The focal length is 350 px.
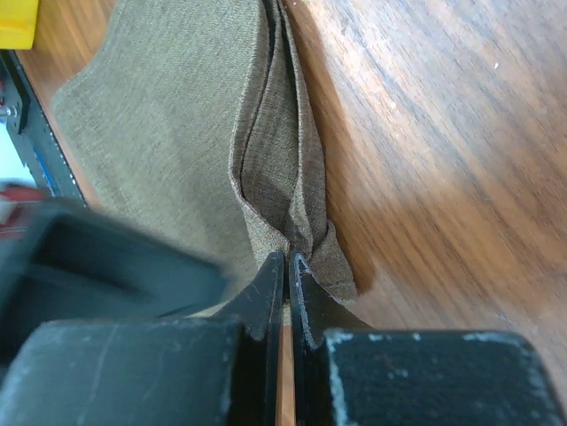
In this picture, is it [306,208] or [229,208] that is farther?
[229,208]

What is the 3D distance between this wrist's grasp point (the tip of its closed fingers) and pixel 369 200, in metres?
0.047

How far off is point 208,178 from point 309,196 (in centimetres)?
9.0

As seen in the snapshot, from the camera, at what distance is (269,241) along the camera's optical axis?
15.3cm

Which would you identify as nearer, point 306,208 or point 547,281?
point 547,281

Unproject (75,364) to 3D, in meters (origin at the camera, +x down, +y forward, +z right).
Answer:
(0.013, 0.031, -0.020)

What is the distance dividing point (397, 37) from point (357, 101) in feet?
0.094

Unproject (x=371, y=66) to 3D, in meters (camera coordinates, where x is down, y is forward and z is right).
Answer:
(-0.063, 0.143, 0.033)

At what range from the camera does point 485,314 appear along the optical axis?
0.453 ft

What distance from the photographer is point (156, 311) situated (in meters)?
0.149

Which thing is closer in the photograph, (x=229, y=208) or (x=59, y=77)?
(x=229, y=208)

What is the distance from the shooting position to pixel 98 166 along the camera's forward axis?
322 mm

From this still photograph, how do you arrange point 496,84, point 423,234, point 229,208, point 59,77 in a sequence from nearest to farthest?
1. point 496,84
2. point 423,234
3. point 229,208
4. point 59,77

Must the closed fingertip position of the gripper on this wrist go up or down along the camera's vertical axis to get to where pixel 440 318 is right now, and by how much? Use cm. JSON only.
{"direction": "down", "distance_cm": 2.5}

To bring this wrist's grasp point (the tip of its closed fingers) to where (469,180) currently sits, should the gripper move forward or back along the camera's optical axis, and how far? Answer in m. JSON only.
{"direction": "back", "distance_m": 0.019}

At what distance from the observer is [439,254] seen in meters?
0.144

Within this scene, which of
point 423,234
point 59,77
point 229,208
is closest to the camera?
point 423,234

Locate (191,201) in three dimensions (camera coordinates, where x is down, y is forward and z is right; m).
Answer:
(-0.012, 0.243, -0.069)

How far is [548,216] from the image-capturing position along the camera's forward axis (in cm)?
11.7

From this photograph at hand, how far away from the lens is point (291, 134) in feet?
0.550

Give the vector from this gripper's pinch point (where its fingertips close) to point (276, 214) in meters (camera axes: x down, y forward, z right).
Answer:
(-0.020, 0.017, -0.005)

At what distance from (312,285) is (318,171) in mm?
73

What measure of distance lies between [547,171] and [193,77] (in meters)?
0.187

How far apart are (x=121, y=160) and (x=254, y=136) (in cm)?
18.2

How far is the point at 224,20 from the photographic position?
185mm

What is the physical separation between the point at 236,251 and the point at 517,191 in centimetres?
15.7

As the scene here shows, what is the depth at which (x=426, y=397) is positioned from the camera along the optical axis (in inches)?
1.16
